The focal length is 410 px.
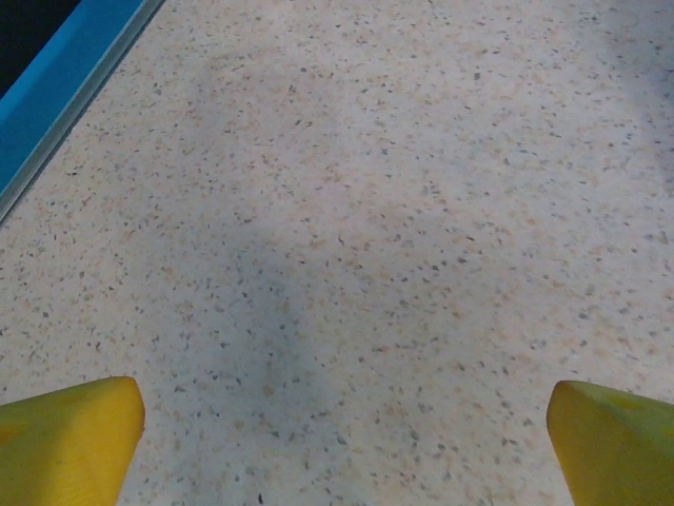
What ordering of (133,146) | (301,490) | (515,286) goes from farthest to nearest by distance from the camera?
1. (133,146)
2. (515,286)
3. (301,490)

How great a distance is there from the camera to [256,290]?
0.619ft

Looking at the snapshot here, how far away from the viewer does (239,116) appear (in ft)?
0.766

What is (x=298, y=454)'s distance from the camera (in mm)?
159

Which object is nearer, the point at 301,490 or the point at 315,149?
the point at 301,490

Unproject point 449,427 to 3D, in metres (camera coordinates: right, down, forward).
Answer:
(0.043, 0.067, 0.156)

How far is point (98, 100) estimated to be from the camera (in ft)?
0.834

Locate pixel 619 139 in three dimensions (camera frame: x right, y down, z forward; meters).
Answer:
(0.137, -0.055, 0.197)

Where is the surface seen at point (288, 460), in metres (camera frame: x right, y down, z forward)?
(-0.019, 0.081, 0.159)

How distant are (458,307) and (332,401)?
0.066m

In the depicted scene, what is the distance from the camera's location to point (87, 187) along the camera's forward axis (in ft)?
0.744

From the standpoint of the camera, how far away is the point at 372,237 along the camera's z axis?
19.2cm

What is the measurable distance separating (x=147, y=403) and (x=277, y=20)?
9.28 inches

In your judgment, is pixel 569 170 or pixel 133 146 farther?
pixel 133 146

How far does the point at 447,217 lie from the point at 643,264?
0.084m

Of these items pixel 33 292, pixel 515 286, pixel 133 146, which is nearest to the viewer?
pixel 515 286

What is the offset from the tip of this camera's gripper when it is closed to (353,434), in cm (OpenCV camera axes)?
(0.5, 3.7, 6.6)

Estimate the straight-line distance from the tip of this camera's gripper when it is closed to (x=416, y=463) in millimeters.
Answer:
80

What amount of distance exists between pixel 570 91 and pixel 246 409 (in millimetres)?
222

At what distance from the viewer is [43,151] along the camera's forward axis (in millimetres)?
241

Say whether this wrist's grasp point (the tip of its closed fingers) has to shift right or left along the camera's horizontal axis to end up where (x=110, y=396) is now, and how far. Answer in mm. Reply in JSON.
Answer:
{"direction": "left", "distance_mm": 47}

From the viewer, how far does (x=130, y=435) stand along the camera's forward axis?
9.0 centimetres

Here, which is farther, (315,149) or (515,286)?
(315,149)

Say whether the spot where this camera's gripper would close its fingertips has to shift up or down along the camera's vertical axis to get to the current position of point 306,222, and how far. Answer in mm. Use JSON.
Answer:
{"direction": "up", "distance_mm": 49}

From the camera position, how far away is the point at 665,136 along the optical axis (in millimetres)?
194

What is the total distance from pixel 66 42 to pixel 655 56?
0.352 m

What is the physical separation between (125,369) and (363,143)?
0.515ft
